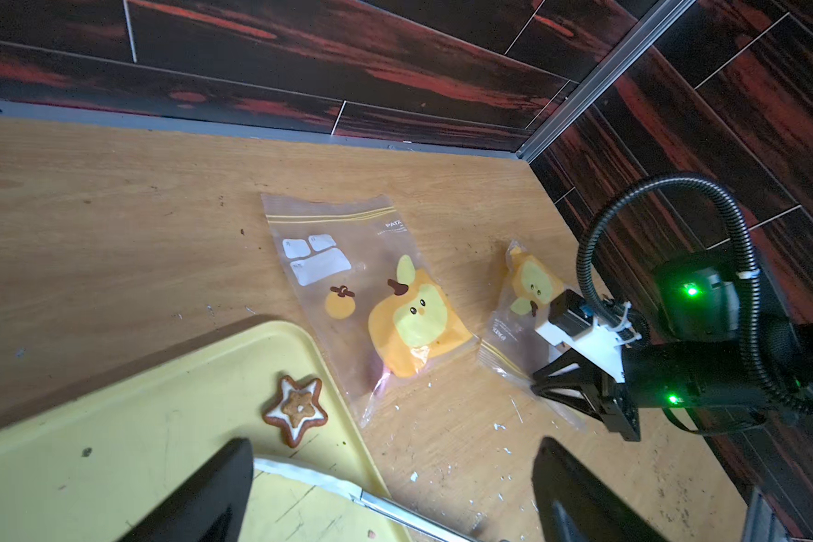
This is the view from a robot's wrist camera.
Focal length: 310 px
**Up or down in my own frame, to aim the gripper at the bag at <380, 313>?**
Down

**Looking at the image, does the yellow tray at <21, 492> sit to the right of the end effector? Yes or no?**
No

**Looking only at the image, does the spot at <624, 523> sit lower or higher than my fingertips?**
Lower

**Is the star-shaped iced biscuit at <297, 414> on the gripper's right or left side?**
Left

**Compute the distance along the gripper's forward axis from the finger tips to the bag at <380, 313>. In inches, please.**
7.6 in

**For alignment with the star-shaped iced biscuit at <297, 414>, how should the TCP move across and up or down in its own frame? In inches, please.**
Left by 2.8 in, then down by 4.5 in

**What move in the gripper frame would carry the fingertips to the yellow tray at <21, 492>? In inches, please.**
Left by 8.1 in, then down by 3.6 in, then forward by 1.7 in

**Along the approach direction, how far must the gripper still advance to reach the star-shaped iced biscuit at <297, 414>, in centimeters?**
11.3 cm

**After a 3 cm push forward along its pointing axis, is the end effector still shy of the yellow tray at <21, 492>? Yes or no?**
Yes

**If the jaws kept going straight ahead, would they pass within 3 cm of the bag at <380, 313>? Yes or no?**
No

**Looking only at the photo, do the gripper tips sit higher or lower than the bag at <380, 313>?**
Lower

